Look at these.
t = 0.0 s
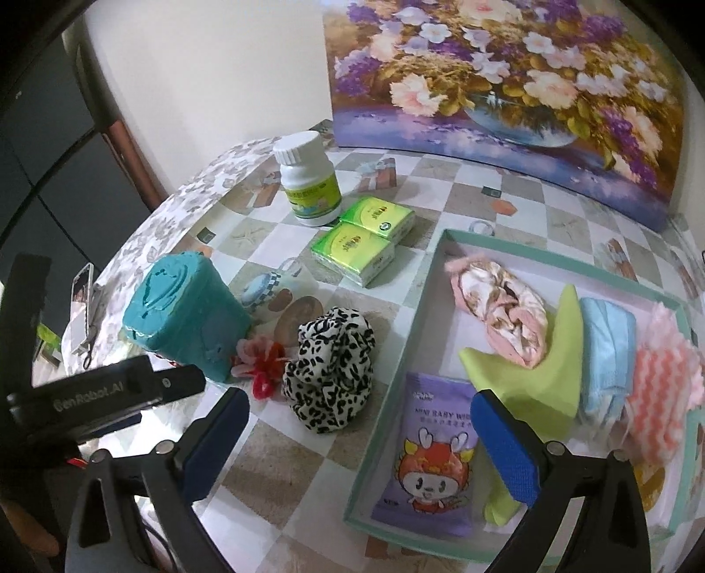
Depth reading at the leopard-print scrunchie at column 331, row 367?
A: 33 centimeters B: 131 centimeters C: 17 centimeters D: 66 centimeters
C
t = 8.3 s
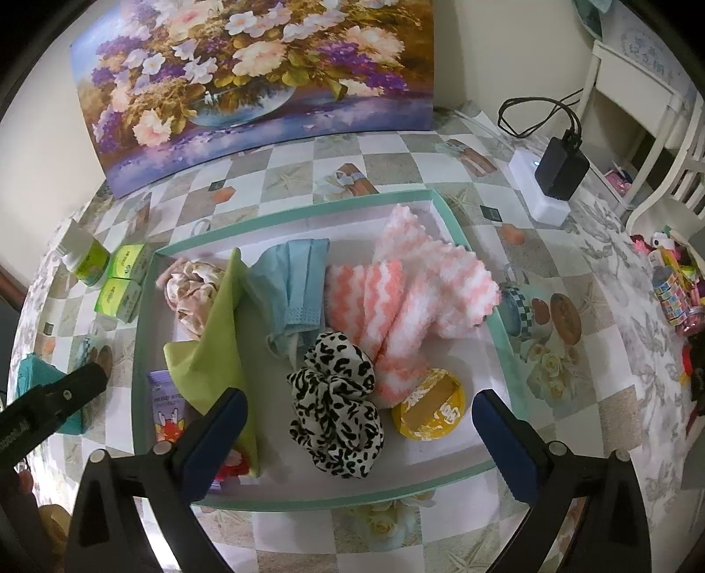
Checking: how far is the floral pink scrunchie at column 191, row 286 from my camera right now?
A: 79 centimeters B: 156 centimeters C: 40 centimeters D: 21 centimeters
D
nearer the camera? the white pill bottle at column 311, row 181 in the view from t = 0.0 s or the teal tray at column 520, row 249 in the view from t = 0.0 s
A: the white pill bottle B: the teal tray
B
